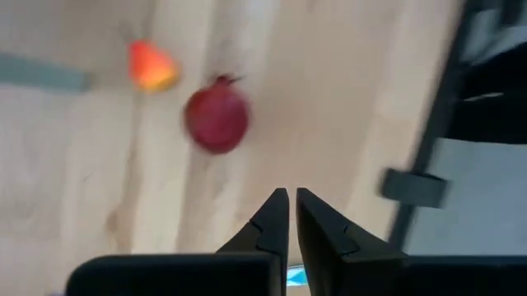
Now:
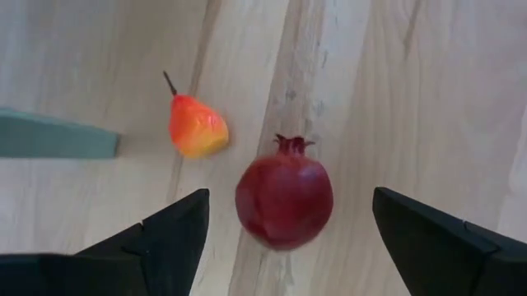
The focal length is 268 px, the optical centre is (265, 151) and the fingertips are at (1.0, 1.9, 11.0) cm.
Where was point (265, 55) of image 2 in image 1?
[203, 12]
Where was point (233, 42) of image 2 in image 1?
out of view
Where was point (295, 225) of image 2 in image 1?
[221, 133]
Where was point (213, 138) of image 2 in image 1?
[164, 76]
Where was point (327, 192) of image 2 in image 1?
[244, 113]
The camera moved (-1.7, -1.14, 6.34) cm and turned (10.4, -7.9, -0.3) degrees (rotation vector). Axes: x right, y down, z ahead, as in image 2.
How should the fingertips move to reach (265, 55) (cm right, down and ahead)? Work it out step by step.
Same point in image 1: (203, 12)
Lens distortion: small
Corrected for the turn = (203, 12) rotated by (-10.4, 7.9, 0.3) degrees = (245, 71)
Parallax in x = 245 − 265 = -20 px
Pixels from centre = 245 − 265 = -20 px
Depth = (focal length × move right − pixels from centre × move ahead) / parallax = (268 × (-1.7) − (-20) × 6.34) / (-20) = (-455.6 − (-126.8)) / (-20) = -328.8 / (-20) = 16.4 cm
Right of the camera = (x − centre x) × depth / focal length = (265 − 265) × 16.4 / 268 = 0.0 cm
Down from the camera = (y − centre y) × depth / focal length = (55 − 151) × 16.4 / 268 = -5.9 cm
From the fingertips = (right, down, depth) − fingertips = (0.0, -5.9, 16.4) − (1.0, 1.9, 11.0) = (-1.0, -7.8, 5.4) cm
If I closed now, would that point be between the fingertips? no
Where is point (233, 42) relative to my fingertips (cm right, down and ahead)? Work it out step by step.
Same point in image 1: out of view, so can't triangulate
Estimated depth ≈ 15.8 cm
Right of the camera = (x − centre x) × depth / focal length = (233 − 265) × 15.8 / 268 = -1.9 cm
Down from the camera = (y − centre y) × depth / focal length = (42 − 151) × 15.8 / 268 = -6.4 cm
From the fingertips = (right, down, depth) − fingertips = (-1.9, -6.4, 15.8) − (1.0, 1.9, 11.0) = (-2.9, -8.3, 4.8) cm
If I closed now, would that point be between the fingertips? no
